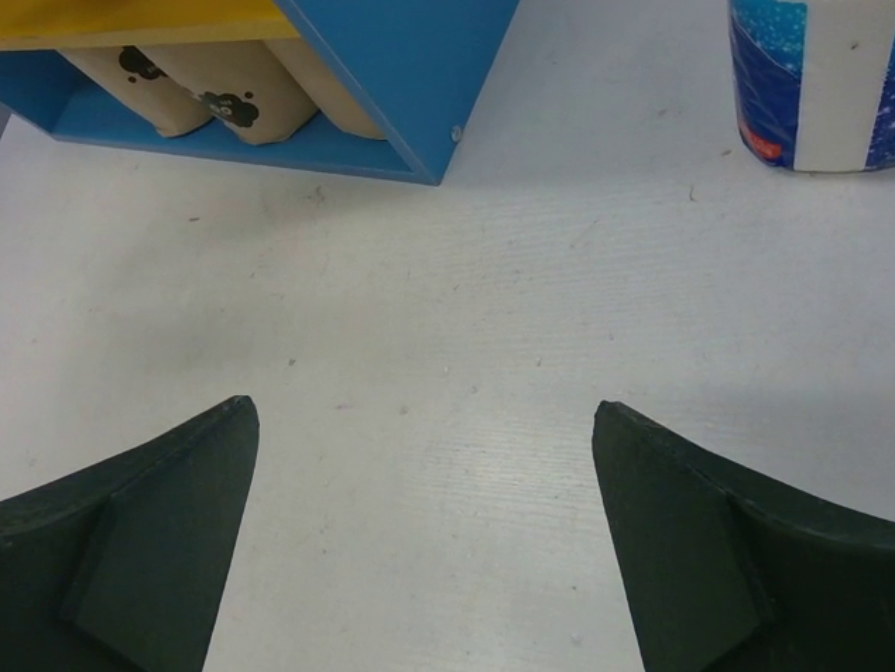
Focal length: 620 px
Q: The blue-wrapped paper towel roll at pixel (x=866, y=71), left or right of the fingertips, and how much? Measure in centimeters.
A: Should be 16.5 centimeters right.
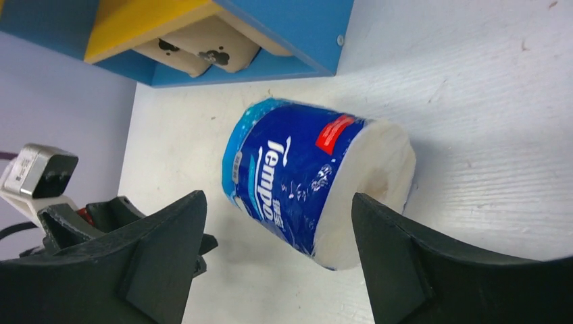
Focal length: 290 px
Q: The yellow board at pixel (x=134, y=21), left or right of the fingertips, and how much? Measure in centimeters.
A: Should be 17.8 centimeters left.
